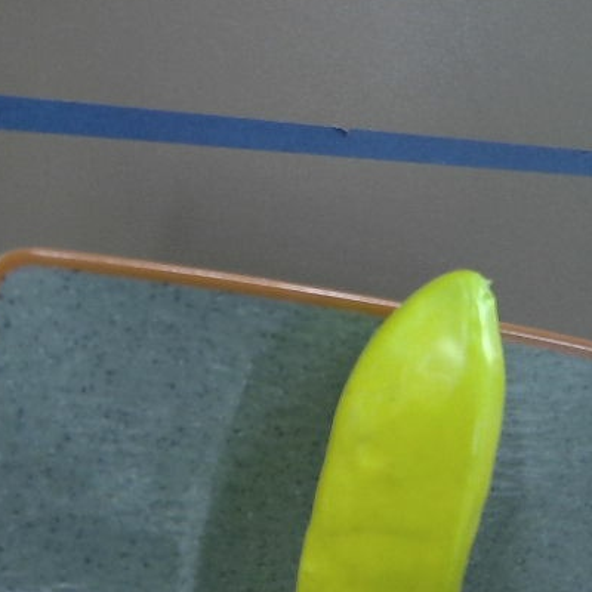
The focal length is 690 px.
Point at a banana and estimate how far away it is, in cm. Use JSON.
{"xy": [406, 474], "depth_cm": 13.5}
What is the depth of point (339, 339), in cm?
15.9
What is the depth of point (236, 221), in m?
0.214
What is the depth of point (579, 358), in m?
0.179
